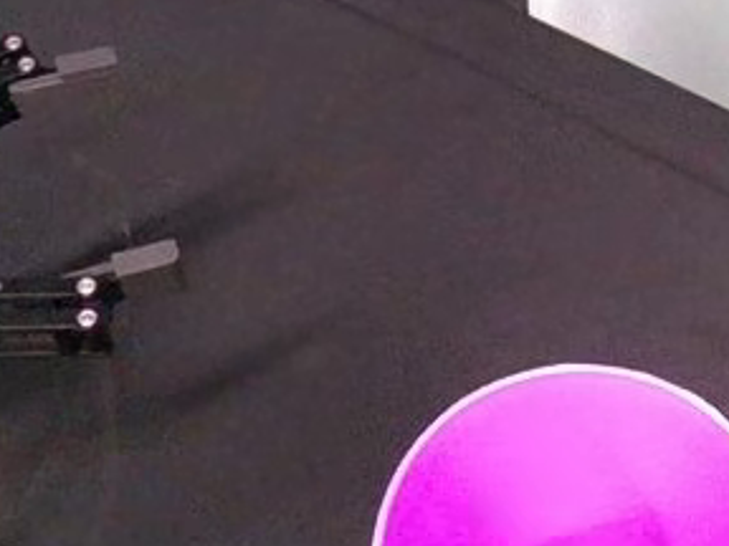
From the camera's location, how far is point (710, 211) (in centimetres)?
42.0

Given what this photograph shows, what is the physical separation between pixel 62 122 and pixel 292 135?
13.1 cm

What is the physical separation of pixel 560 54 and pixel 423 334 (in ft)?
0.693

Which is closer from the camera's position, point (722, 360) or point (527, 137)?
point (722, 360)

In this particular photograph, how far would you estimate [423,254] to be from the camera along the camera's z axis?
43.3 cm

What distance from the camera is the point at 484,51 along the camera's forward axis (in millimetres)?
546

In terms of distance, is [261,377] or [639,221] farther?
[639,221]

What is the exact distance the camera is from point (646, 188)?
43.8 centimetres

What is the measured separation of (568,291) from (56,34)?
38.8cm

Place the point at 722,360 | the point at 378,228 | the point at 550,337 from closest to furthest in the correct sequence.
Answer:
the point at 722,360
the point at 550,337
the point at 378,228

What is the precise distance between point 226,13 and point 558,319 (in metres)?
0.332

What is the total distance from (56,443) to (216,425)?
0.198ft

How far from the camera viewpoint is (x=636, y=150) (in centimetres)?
45.9

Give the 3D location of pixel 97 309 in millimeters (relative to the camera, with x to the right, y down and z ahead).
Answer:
(-72, 10, 289)

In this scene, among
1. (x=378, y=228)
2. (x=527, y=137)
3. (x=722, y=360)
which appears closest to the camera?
(x=722, y=360)

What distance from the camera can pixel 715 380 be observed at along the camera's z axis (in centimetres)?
35.2

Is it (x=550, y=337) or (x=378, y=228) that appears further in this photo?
(x=378, y=228)

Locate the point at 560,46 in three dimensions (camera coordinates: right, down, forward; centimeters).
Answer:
(10.7, -12.3, 53.7)

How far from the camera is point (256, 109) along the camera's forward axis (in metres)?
0.540

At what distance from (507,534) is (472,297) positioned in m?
0.238

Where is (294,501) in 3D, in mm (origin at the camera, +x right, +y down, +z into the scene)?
(-23, 80, 350)

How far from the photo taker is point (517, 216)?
440 millimetres

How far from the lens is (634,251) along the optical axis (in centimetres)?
41.0
